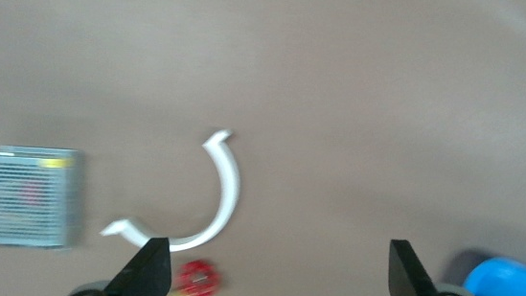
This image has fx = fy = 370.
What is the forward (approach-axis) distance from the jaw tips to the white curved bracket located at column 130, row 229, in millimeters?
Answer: roughly 296 millimeters
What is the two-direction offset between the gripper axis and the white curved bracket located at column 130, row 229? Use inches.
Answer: 8.2 inches to the left / 4.1 inches down
